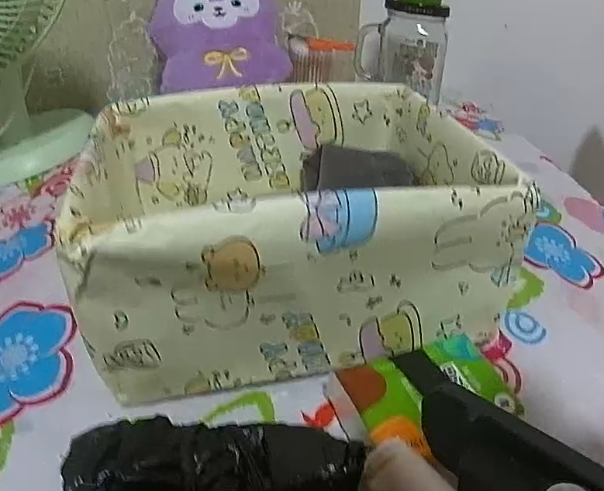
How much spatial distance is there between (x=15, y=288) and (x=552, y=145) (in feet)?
2.707

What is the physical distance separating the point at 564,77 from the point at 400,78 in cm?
38.8

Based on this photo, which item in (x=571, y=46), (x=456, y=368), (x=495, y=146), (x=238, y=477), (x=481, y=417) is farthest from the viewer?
(x=571, y=46)

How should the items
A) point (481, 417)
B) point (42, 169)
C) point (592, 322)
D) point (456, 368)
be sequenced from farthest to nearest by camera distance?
point (42, 169) > point (592, 322) > point (456, 368) > point (481, 417)

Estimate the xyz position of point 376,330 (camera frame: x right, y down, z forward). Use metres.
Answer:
(0.033, 0.037, 0.208)

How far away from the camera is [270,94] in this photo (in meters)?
0.288

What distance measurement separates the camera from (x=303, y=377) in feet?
0.732

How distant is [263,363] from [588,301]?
226 mm

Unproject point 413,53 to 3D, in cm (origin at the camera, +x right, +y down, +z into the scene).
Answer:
(12.1, -21.9, 49.3)

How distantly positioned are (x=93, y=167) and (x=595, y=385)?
28.2 centimetres

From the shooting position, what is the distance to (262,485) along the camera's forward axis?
0.153m

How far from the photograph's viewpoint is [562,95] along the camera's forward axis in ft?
2.315

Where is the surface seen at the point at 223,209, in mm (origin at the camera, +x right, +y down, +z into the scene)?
(-26, -13, 158)

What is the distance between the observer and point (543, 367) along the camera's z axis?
232 millimetres

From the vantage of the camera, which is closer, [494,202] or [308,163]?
[494,202]

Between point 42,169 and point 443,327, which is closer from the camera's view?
point 443,327

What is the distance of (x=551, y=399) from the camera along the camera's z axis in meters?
0.214

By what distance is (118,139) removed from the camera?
26.2 centimetres

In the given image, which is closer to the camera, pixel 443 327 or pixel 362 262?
pixel 362 262

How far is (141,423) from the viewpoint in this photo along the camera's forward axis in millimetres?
168

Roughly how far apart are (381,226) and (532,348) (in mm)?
138

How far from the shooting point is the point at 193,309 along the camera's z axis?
0.575ft

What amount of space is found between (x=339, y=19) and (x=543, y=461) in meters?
0.624
